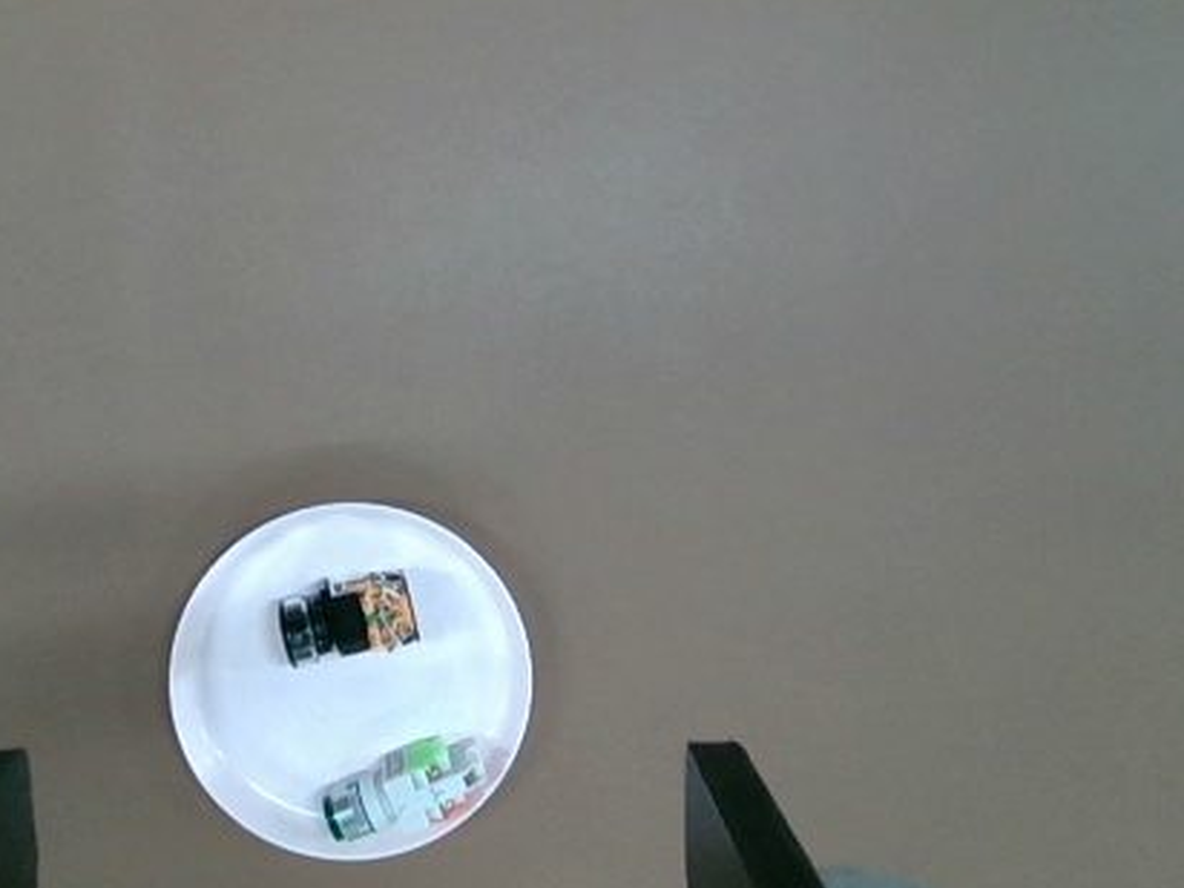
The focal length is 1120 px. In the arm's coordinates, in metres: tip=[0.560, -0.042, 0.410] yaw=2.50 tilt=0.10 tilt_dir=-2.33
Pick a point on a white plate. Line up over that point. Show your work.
White plate: at (268, 731)
Spot straight below the gripper: (395, 465)
Gap right in the image ≈ -0.069 m
Gap up in the image ≈ -0.139 m
Image right, in the arm's axes = (cos(yaw), sin(yaw)) = (cos(2.50), sin(2.50)) = (-0.801, 0.598)
Image up, in the arm's axes = (-sin(yaw), cos(yaw)) = (-0.598, -0.801)
Move = gap right × image right + gap up × image up = -0.069 × (-0.801, 0.598) + (-0.139) × (-0.598, -0.801) = (0.138, 0.070) m
Target = tip + move = (0.560, -0.042) + (0.138, 0.070) = (0.698, 0.028) m
Distance to move = √(0.138² + 0.070²) = 0.155 m
Lined up before the move (within 0.02 m)? 0.155 ≥ 0.02, so no
